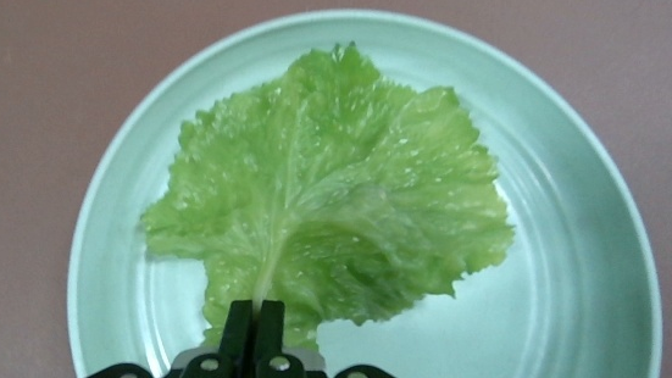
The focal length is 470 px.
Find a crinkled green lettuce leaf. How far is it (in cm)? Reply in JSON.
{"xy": [332, 193], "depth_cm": 16.6}
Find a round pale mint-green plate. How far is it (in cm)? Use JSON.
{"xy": [543, 349], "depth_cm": 16.4}
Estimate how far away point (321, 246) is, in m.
0.164
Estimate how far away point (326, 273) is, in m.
0.164
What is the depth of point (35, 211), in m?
0.193
